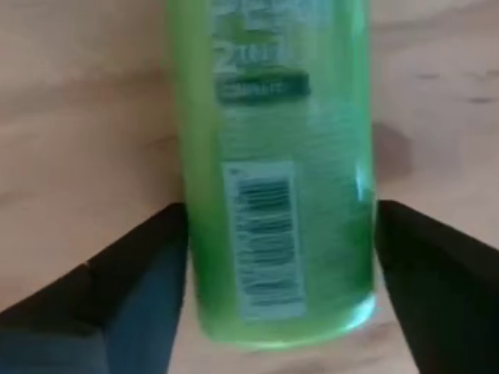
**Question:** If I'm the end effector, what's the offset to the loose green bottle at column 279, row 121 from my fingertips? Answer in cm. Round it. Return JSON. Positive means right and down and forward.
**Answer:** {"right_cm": 0, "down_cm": -3, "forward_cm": -2}

